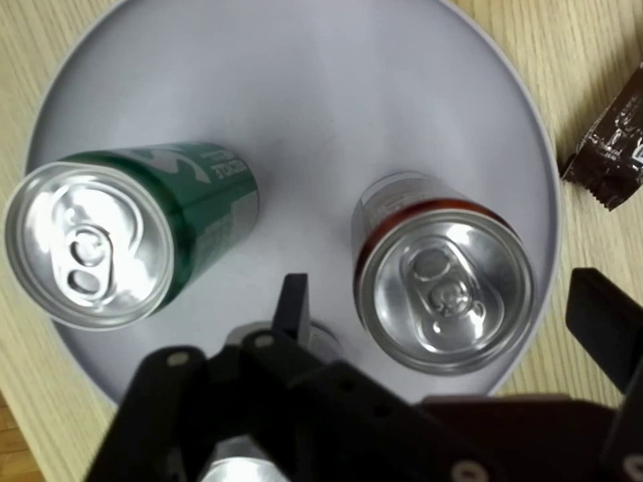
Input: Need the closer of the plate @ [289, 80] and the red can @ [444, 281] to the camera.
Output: the red can
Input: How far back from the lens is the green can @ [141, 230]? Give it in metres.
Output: It's 0.149 meters away.
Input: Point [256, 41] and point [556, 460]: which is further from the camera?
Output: Point [256, 41], I'd say.
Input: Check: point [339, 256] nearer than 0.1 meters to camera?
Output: no
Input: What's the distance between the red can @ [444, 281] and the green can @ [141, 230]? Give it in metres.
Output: Close to 0.092 meters.
